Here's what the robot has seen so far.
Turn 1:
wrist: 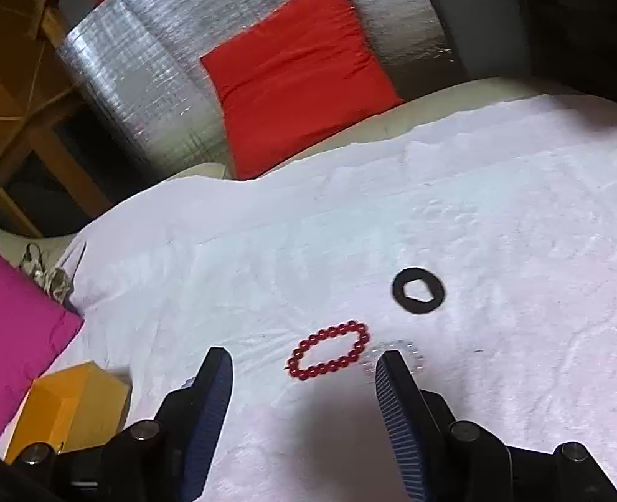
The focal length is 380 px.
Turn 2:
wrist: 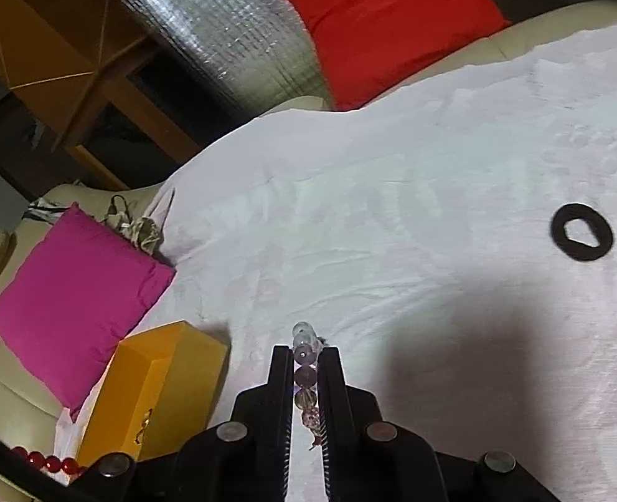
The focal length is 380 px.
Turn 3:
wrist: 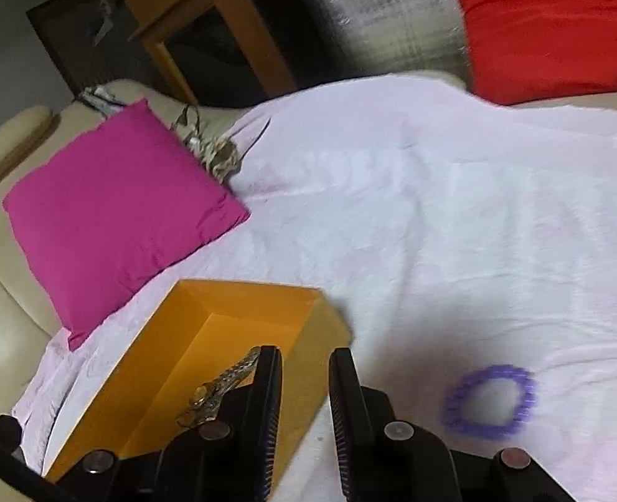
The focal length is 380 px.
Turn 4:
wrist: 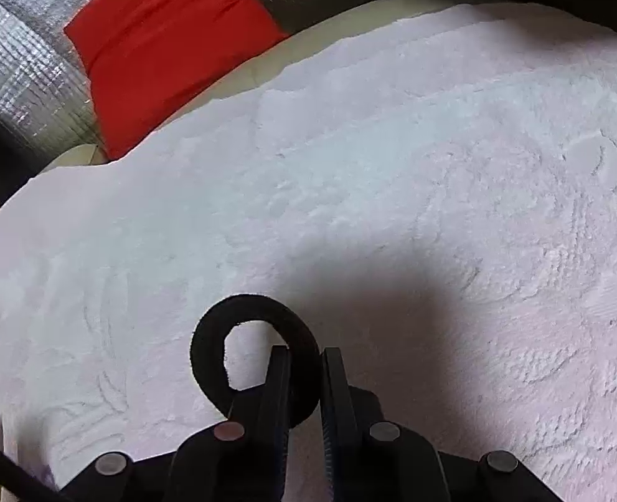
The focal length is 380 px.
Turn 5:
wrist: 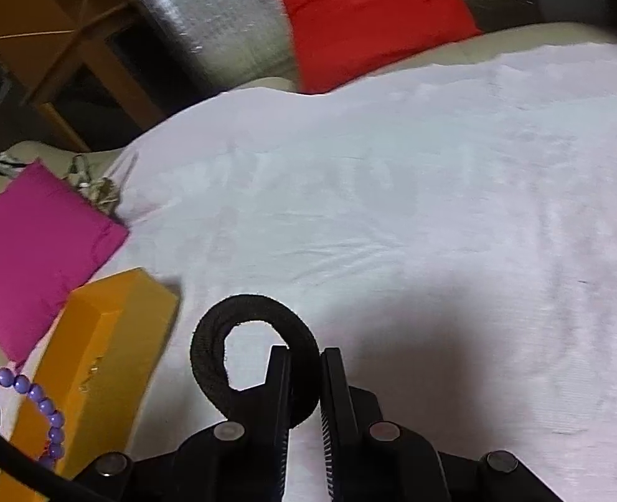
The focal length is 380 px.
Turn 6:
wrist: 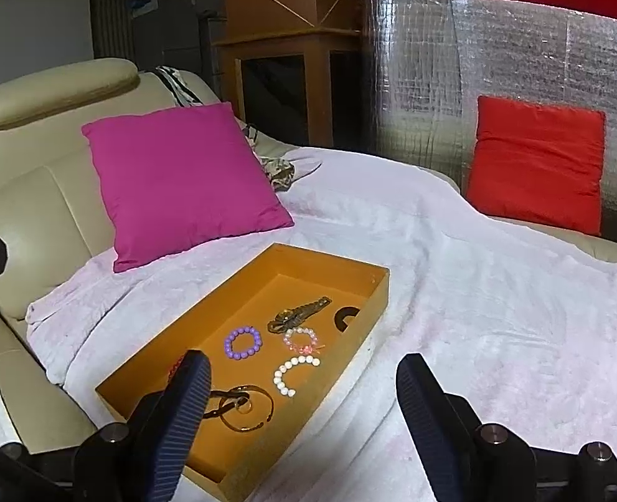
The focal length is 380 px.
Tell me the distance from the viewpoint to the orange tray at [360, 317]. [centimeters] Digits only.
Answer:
46.1
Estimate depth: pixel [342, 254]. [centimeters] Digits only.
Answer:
70.6
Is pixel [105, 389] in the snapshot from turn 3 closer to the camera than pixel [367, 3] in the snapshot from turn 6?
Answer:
yes
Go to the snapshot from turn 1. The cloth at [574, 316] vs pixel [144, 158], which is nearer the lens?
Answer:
cloth at [574, 316]
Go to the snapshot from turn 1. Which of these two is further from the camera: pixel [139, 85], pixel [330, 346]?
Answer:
pixel [139, 85]
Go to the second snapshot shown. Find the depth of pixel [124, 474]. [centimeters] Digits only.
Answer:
6.2
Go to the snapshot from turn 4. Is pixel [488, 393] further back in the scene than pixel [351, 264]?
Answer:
no
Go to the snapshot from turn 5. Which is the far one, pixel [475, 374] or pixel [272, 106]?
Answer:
pixel [272, 106]
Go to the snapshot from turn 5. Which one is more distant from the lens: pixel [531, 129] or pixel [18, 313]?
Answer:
pixel [18, 313]
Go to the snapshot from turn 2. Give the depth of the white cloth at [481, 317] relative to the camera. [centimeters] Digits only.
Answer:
23.7
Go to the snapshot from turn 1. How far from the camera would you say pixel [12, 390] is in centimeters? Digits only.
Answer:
56.9
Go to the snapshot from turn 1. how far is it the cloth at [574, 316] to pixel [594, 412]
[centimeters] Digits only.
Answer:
7.6
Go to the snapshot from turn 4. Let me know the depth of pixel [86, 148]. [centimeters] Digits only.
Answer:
66.1
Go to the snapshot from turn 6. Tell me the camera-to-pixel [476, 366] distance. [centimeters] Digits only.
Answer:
43.2
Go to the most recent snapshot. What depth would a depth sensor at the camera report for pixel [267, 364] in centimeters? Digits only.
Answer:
46.5
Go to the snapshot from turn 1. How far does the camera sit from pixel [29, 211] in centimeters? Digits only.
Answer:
107.3
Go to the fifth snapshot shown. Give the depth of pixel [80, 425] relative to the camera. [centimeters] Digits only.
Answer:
28.2
